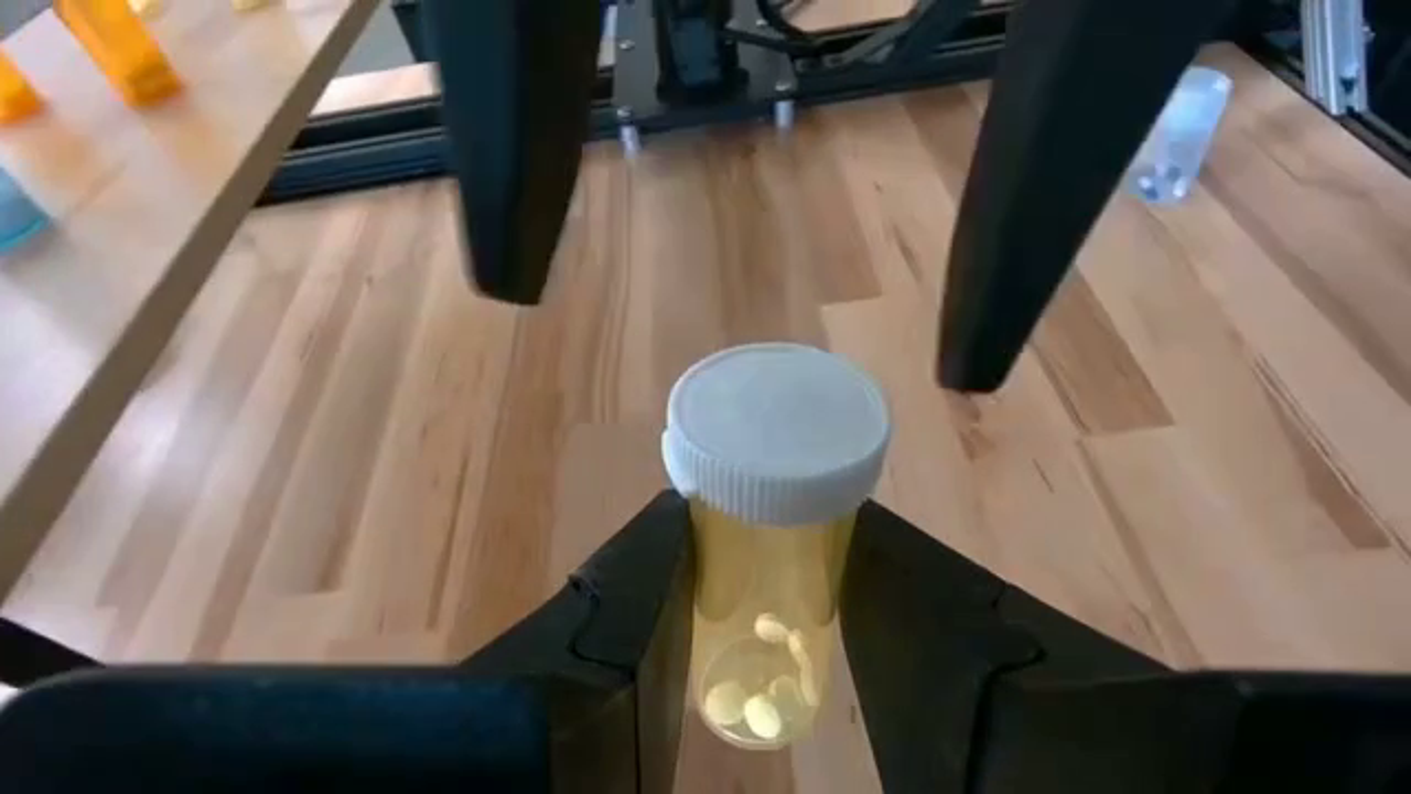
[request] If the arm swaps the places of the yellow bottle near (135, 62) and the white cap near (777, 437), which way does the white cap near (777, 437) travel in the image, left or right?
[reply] Left.
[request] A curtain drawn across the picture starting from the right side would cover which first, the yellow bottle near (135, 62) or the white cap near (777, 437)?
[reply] The white cap.
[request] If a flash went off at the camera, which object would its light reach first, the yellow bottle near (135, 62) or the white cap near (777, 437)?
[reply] The white cap.
